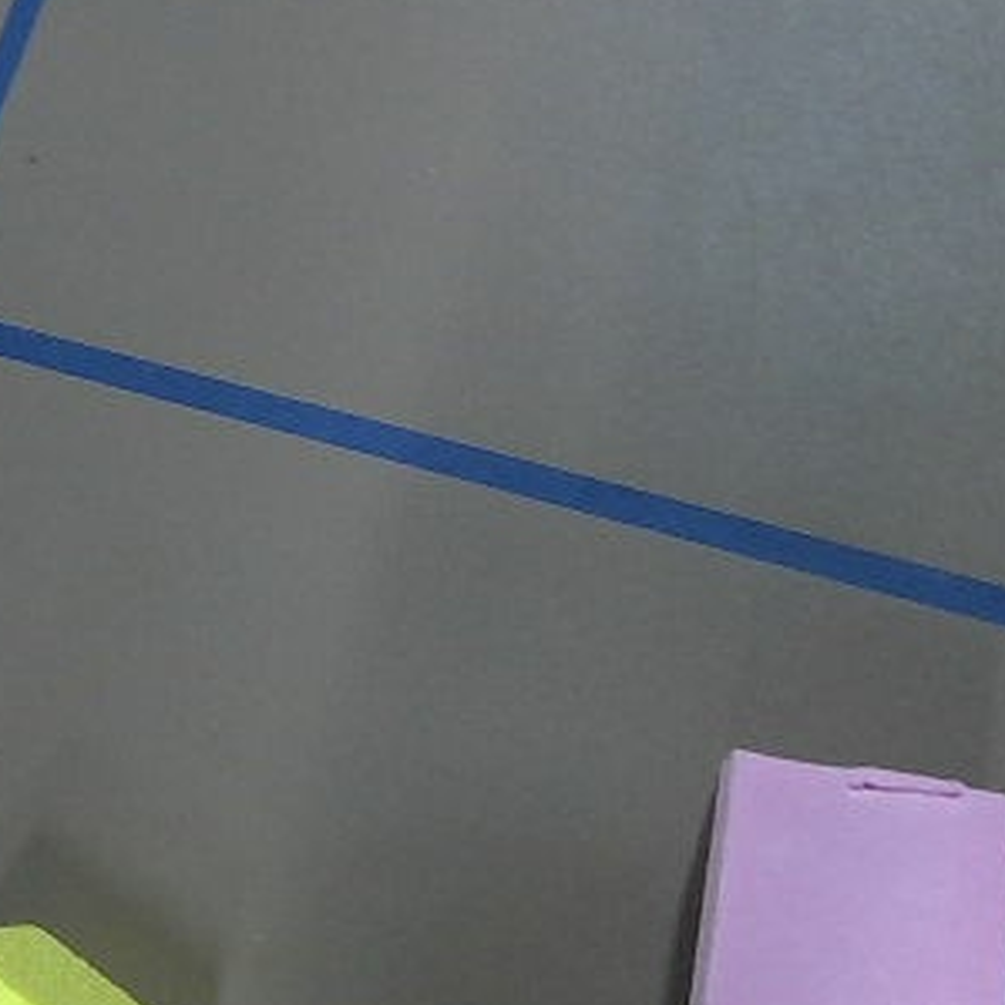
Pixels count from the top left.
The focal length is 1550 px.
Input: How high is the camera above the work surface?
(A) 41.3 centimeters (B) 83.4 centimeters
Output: (A) 41.3 centimeters
